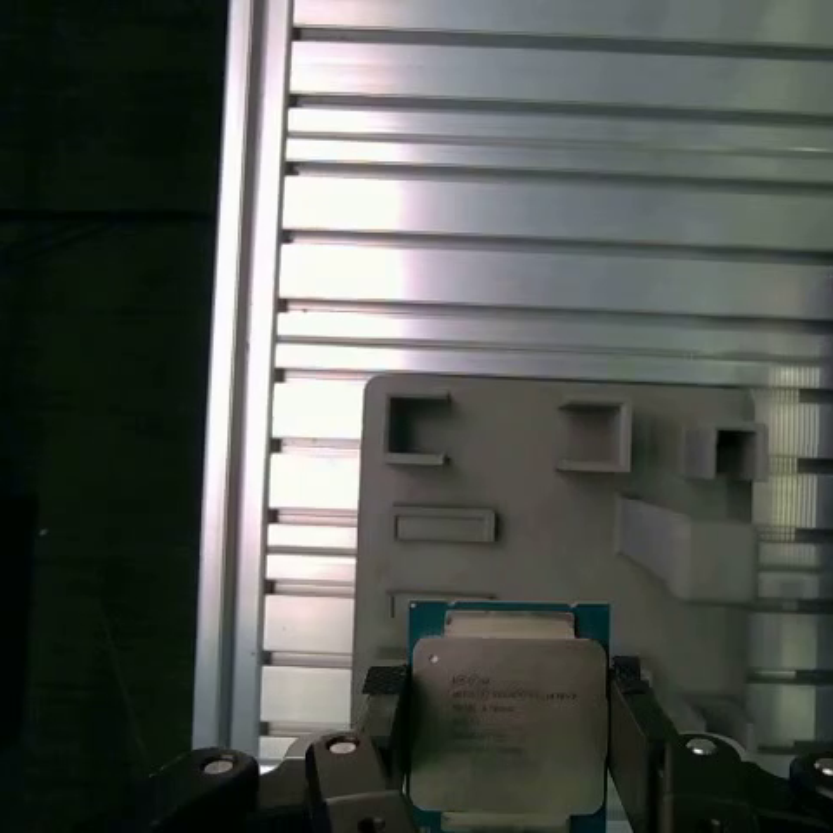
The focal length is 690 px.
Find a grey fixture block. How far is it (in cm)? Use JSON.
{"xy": [705, 559], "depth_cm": 24.2}
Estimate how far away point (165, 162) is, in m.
1.22
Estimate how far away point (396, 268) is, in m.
0.39
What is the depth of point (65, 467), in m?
1.22
